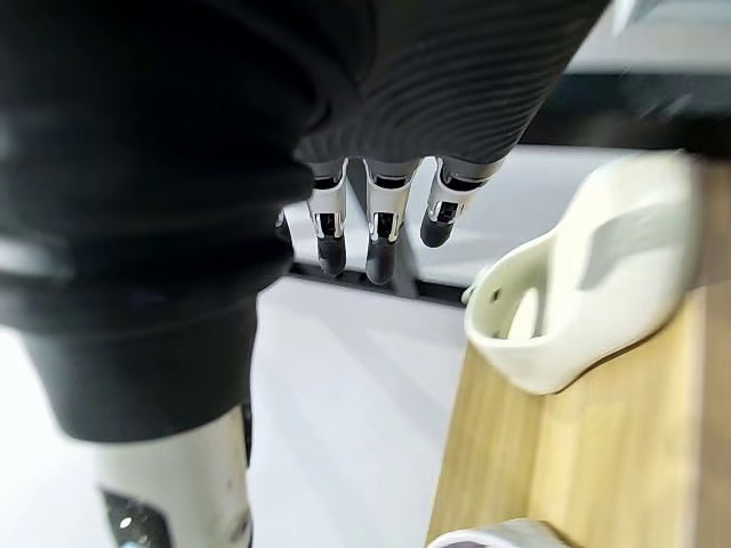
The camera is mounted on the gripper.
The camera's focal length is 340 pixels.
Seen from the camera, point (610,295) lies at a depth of 18 cm.
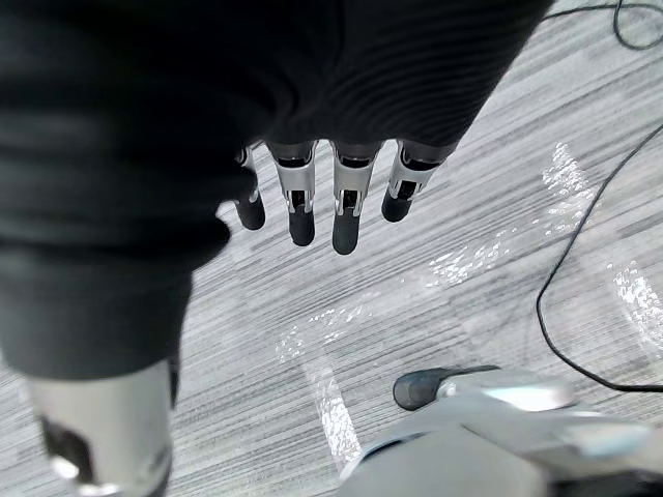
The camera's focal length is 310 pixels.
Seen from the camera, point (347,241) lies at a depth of 18 cm.
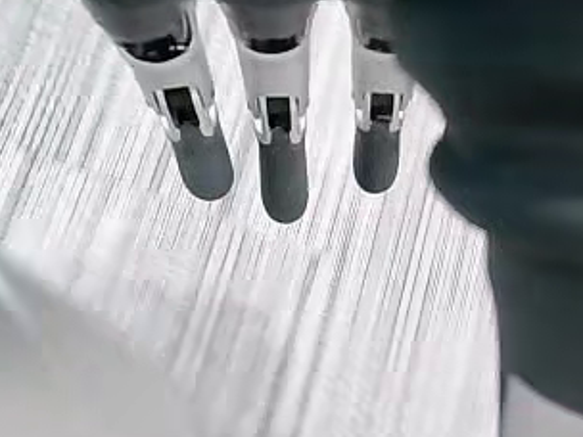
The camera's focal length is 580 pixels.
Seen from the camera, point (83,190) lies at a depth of 53 cm.
